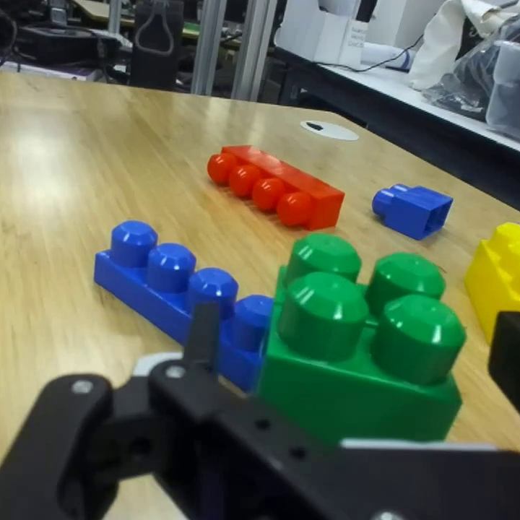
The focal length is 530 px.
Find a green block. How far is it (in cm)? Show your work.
Pixel: (366, 340)
Edges: (269, 328), (453, 361)
Size in the image = sqrt((453 - 269)^2 + (361 - 328)^2) = 187 px
True size: about 5.9 cm
Distance from the camera = focal length * true size / size in the image = 530 * 5.9 / 187 = 16.7 cm
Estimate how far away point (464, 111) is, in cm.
102.3
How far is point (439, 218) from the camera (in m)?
0.512
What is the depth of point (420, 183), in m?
0.652
